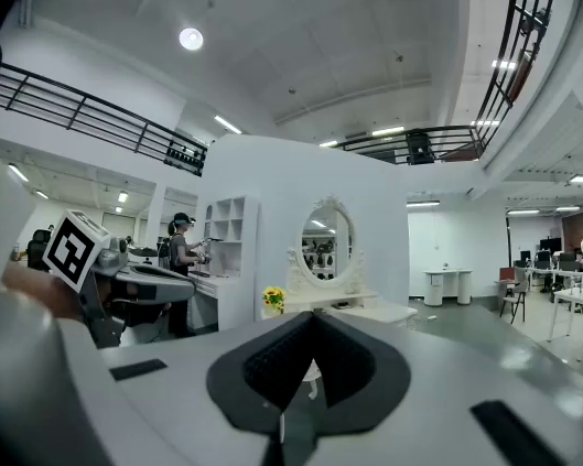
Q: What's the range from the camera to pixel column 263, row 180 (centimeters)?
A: Looks like 239.1 centimeters.
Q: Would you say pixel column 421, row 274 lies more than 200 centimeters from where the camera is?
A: yep
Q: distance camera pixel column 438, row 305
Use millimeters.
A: Estimated at 2687 millimeters.
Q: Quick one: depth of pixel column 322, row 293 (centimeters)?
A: Approximately 118.6 centimeters.
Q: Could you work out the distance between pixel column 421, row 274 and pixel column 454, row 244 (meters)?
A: 1.078 meters
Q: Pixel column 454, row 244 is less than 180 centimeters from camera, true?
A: nope
